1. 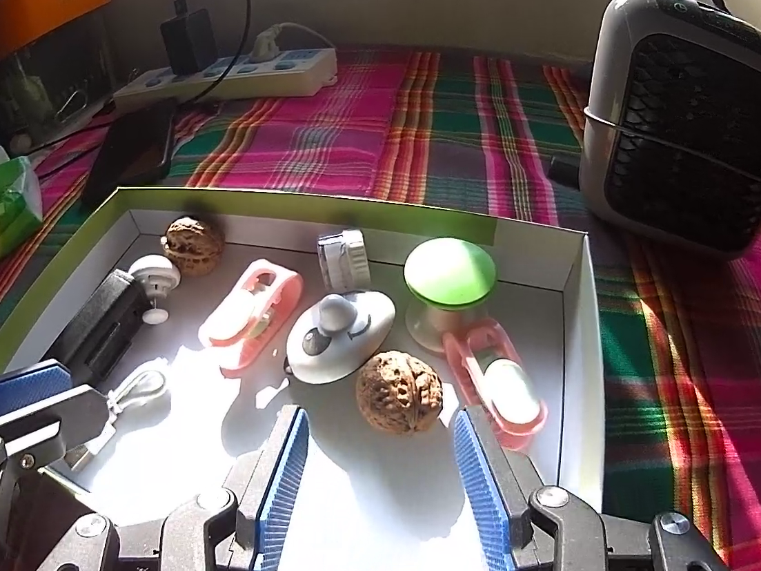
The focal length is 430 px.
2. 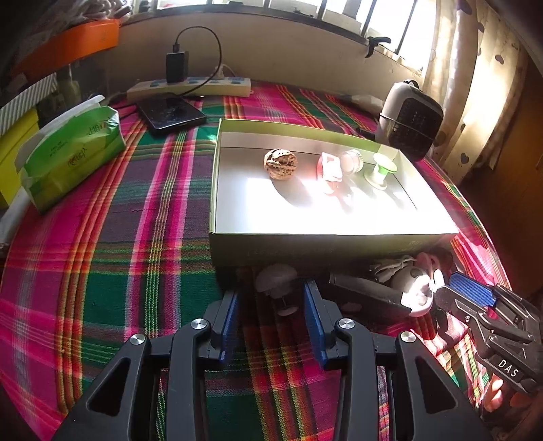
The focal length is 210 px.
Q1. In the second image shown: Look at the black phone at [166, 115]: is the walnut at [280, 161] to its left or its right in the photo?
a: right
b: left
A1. a: right

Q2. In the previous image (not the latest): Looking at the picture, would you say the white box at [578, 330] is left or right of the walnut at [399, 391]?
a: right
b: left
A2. a: right

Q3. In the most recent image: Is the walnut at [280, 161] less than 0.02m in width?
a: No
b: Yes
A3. a: No

